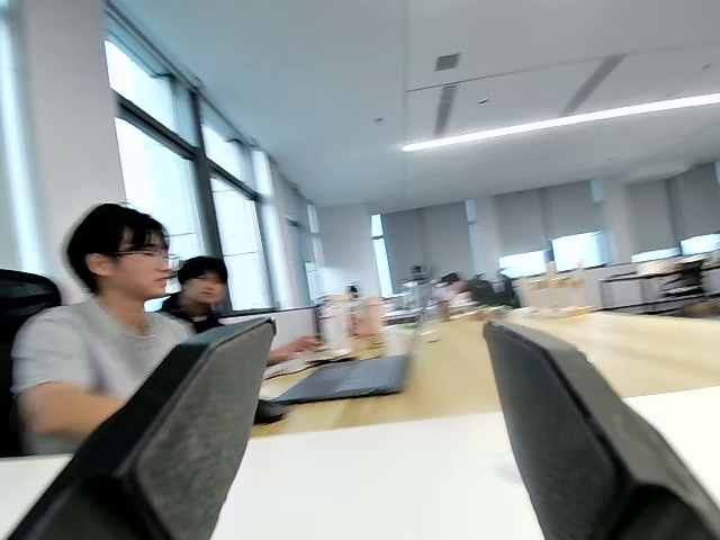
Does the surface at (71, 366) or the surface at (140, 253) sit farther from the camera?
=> surface at (140, 253)
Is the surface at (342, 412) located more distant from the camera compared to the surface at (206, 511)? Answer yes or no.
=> Yes.
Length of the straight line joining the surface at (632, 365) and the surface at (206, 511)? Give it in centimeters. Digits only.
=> 61.4
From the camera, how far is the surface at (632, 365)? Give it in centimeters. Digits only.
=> 50.5
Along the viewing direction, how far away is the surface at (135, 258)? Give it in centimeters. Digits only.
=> 81.0
